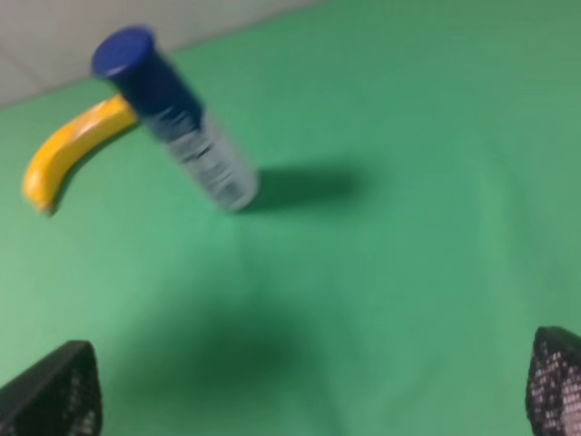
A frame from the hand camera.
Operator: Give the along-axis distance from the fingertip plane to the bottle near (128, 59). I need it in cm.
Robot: Roughly 25.5 cm ahead of the tips.
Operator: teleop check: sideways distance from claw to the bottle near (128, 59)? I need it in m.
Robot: 0.103 m left, more or less.
